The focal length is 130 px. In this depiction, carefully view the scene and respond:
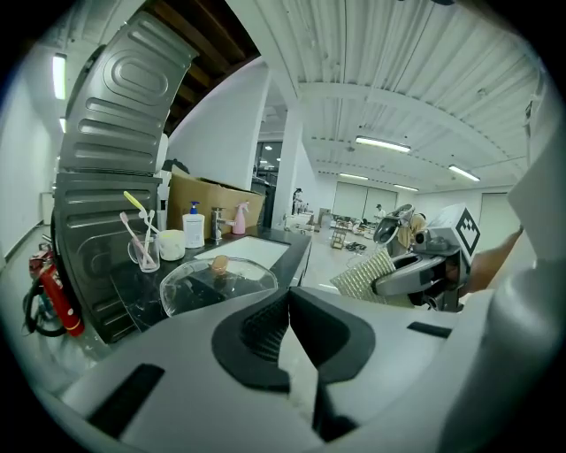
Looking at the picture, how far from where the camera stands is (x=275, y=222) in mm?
2159

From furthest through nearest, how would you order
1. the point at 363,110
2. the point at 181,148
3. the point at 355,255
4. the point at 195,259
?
the point at 355,255, the point at 363,110, the point at 181,148, the point at 195,259

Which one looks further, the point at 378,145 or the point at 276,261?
the point at 378,145

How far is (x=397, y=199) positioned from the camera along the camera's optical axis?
4.245 meters

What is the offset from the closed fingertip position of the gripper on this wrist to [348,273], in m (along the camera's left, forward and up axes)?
(-0.079, 0.058, -0.016)

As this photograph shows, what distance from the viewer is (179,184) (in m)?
0.748

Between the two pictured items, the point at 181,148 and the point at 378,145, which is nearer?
the point at 181,148

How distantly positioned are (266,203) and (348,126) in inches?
96.29

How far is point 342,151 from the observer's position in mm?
3668

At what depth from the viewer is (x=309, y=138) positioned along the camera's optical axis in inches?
129.21

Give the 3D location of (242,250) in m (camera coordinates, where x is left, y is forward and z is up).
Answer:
(0.200, 0.612, -0.131)

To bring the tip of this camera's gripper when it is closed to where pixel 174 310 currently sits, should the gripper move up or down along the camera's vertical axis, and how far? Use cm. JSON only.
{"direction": "down", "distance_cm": 12.4}

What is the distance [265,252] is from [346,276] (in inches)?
19.43

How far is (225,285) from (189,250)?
28.8 cm

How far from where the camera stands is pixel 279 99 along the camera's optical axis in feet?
7.461

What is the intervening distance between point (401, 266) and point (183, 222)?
2.262 feet

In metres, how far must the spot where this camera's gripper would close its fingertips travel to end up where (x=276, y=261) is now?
0.440

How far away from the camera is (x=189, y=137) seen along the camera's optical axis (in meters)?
1.429

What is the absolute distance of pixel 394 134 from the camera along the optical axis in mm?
2044

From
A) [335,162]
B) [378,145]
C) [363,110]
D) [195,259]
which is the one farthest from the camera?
[335,162]

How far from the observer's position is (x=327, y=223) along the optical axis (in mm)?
5169

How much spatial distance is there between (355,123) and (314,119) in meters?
0.858

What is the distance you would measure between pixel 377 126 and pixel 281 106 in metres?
2.144

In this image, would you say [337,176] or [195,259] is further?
[337,176]

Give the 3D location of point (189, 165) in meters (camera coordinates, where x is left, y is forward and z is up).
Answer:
(1.252, 1.463, 0.767)

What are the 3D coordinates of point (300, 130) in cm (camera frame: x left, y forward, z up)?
(-25.1, 192.2, 151.5)

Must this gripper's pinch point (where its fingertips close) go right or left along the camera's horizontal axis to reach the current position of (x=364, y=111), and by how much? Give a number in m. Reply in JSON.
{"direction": "right", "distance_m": 1.400}
